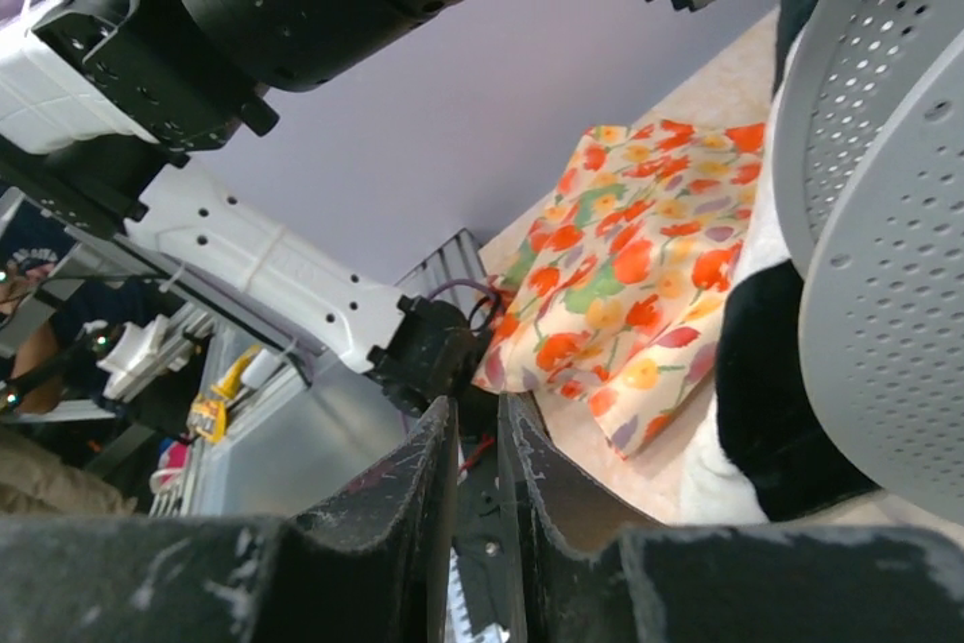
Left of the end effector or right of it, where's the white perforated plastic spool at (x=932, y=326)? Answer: right
